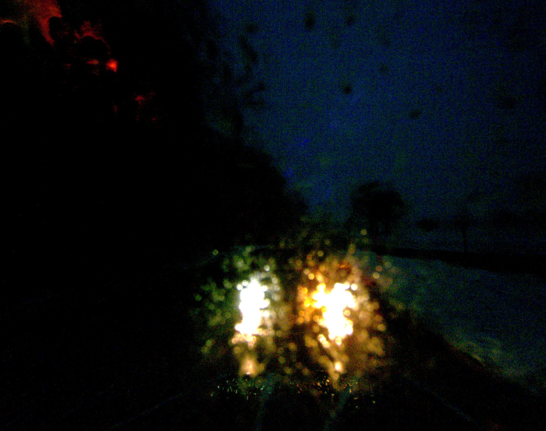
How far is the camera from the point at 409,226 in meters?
26.2

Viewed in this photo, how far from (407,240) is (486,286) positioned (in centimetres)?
2586

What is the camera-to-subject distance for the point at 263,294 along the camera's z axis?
12.8 feet

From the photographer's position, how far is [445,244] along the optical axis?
2367 cm

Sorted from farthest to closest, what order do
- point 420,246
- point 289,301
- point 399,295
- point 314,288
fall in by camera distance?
point 420,246 > point 399,295 > point 314,288 > point 289,301

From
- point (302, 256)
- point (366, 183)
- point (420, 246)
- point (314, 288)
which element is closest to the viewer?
point (314, 288)

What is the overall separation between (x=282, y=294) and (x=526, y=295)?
5.30 m

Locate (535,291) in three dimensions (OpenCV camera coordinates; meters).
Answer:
(5.69, 1.65, 5.55)

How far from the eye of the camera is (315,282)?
4.15m

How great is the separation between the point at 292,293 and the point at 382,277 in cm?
588

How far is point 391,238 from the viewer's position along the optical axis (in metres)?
33.9

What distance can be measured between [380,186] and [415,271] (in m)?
43.0

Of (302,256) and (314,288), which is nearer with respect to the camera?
(314,288)

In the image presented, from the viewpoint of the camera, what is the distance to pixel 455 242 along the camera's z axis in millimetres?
22956

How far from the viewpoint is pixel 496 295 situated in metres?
5.48

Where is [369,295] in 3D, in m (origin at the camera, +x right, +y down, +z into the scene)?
(2.62, 2.16, 6.90)

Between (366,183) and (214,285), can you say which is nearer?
(214,285)

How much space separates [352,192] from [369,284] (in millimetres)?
47374

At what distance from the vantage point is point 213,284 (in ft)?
30.9

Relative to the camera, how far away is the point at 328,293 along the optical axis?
3742 millimetres

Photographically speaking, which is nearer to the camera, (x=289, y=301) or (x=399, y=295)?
(x=289, y=301)

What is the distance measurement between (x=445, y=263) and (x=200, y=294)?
1181 centimetres

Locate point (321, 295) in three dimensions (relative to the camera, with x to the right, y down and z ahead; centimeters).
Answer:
(71, 117, 370)
